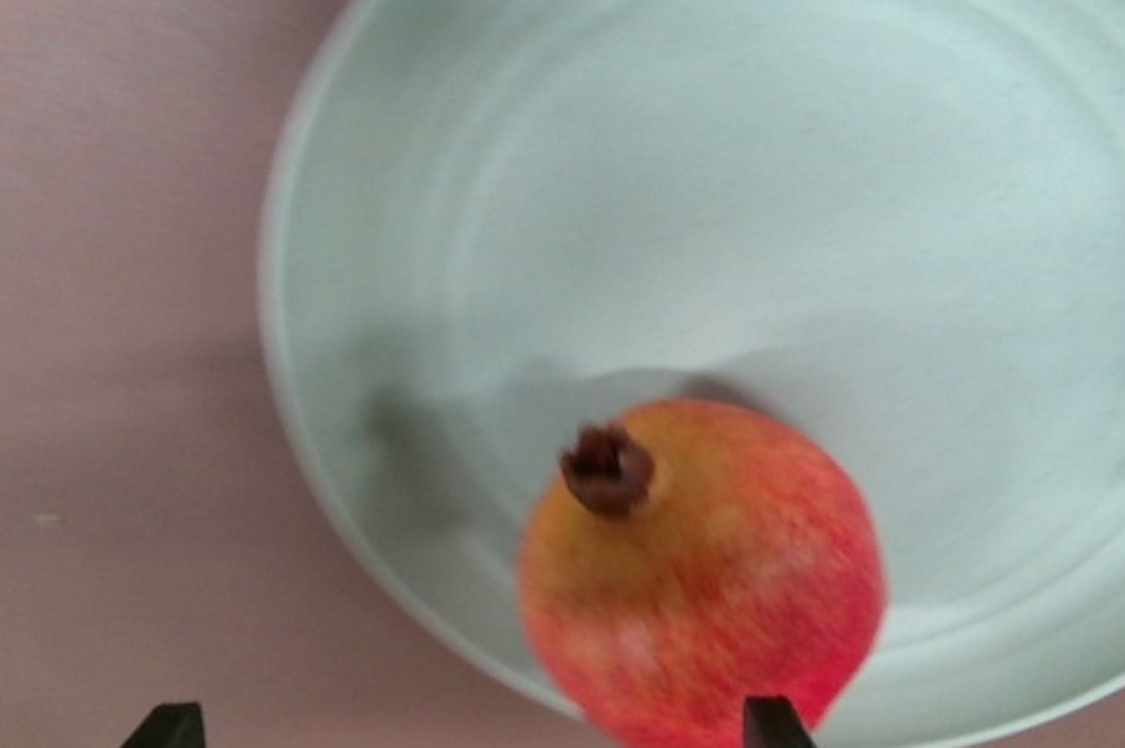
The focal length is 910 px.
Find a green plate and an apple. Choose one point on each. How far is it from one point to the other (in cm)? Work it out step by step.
Green plate: pixel (999, 123), depth ~ 18.0 cm
Apple: pixel (702, 582), depth ~ 17.8 cm
Gap in the image plane ~ 10.8 cm
Depth gap = 18.0 - 17.8 = 0.2 cm
Total distance = sqrt(gap in the image plane**2 + depth gap**2) = sqrt(10.8**2 + 0.2**2) = 10.8 cm
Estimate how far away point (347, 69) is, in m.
0.192
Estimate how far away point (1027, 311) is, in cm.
19.5
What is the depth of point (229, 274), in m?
0.239
